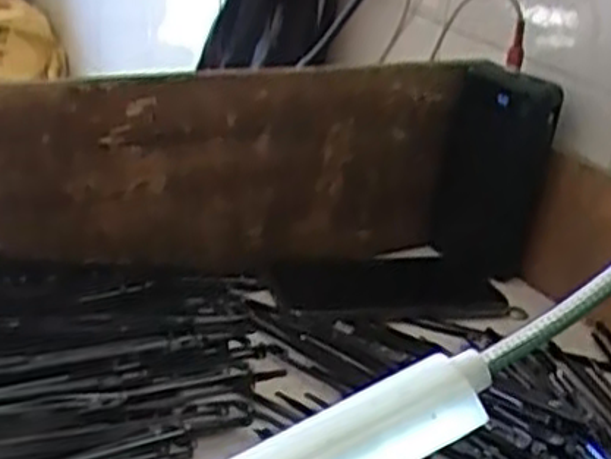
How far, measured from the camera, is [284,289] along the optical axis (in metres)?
0.69

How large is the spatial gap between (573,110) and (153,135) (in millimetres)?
308

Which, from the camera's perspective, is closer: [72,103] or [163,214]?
[72,103]

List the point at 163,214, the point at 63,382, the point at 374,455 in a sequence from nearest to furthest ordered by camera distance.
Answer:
1. the point at 374,455
2. the point at 63,382
3. the point at 163,214

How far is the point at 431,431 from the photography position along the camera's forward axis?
0.20 metres

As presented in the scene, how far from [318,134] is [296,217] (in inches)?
2.75

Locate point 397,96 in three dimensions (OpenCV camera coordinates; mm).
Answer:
(68, -98, 687)

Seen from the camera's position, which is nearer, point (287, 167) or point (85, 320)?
point (85, 320)

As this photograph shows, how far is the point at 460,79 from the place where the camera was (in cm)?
70.3

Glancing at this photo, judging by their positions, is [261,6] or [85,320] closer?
[85,320]

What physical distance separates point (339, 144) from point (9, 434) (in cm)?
31.8

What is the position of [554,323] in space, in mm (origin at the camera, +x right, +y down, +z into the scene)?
(59, 22, 220)

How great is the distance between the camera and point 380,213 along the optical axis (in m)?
0.73

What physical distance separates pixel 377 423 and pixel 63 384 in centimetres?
33.4

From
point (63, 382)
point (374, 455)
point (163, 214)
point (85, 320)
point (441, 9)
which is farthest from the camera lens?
point (441, 9)

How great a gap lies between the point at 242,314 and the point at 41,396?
0.16m

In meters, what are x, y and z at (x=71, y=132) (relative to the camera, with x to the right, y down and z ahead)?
(-0.143, -0.059, 0.563)

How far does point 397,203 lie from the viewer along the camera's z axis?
28.94 inches

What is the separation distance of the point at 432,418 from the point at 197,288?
438 mm

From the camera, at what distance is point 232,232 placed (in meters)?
0.66

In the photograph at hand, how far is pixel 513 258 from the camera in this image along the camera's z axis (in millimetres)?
740

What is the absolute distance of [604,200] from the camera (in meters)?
0.65

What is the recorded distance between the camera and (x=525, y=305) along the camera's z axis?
68.4cm
